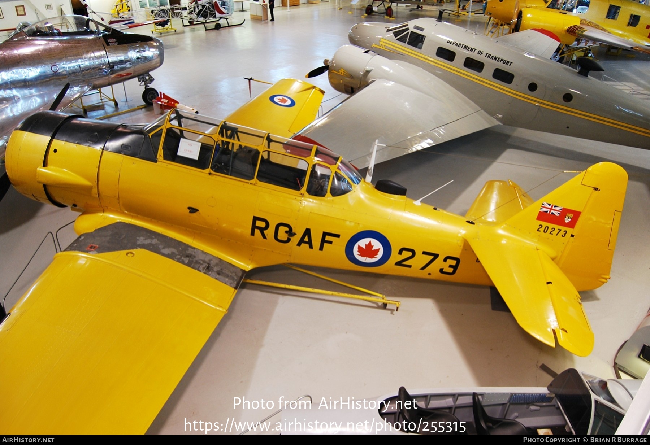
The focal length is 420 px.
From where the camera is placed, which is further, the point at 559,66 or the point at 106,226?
the point at 559,66

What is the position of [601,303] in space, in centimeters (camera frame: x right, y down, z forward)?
(332, 97, 507)

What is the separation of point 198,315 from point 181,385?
0.68 m

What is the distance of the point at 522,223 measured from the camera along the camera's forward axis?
4.44m

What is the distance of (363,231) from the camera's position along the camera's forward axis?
451 centimetres

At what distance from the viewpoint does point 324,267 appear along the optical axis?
498cm

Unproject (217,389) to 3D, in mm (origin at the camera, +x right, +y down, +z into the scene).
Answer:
(-1002, 1563, 3938)

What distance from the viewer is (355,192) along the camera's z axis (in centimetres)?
462

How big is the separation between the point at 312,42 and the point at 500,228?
12977 mm

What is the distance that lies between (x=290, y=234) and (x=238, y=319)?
1.11 m

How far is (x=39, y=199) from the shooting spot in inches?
189

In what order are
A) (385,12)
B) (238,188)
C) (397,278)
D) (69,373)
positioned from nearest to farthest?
(69,373) < (238,188) < (397,278) < (385,12)

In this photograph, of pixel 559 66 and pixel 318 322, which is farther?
pixel 559 66

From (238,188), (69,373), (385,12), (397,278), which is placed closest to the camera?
(69,373)

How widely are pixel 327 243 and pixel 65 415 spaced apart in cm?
270

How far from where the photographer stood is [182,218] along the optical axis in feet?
15.0

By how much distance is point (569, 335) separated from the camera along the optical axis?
3453 millimetres

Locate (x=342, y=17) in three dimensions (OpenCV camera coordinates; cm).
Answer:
(82, -978, 2016)

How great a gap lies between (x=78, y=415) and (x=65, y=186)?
259 cm

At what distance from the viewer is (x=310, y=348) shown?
172 inches

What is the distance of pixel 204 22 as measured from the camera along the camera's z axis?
1747cm

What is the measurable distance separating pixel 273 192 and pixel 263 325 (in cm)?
145

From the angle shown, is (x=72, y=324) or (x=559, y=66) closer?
(x=72, y=324)
